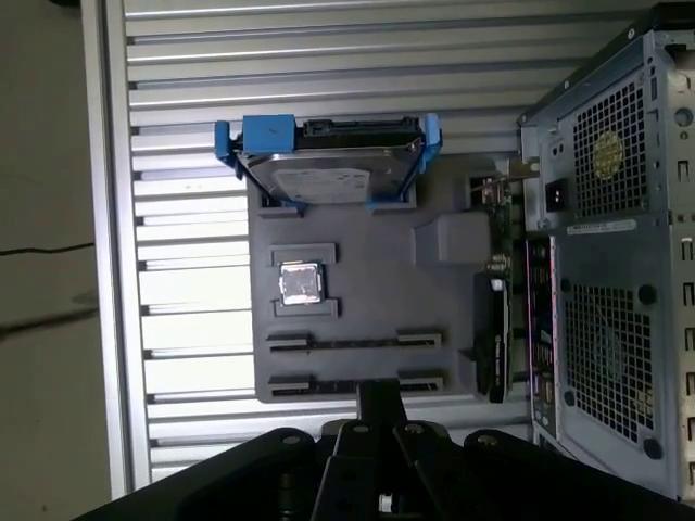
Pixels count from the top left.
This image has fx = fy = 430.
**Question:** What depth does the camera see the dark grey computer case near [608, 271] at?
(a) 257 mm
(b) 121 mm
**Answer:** a

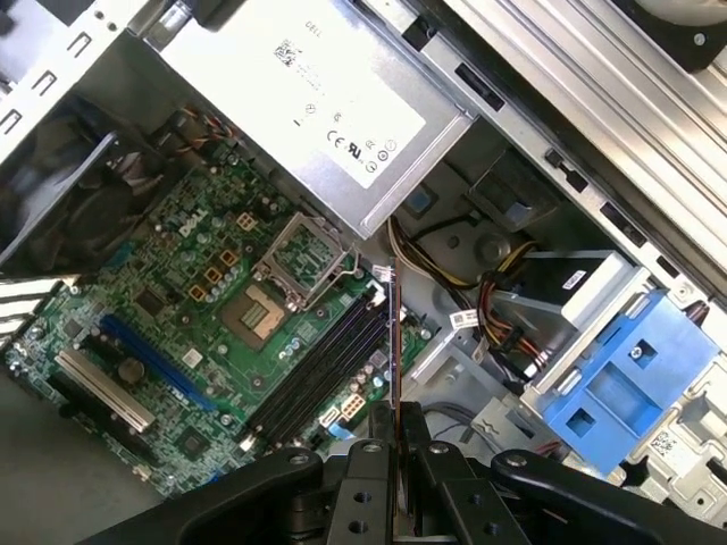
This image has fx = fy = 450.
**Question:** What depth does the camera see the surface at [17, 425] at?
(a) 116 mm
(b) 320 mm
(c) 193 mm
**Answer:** b

